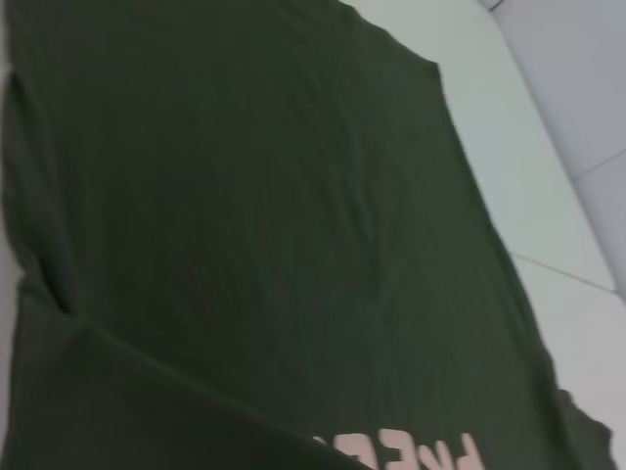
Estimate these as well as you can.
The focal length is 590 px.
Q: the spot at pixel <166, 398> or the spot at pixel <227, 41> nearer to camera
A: The spot at pixel <166, 398>
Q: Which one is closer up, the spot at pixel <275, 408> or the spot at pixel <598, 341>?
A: The spot at pixel <275, 408>
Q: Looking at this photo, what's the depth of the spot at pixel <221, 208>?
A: 36.9 cm
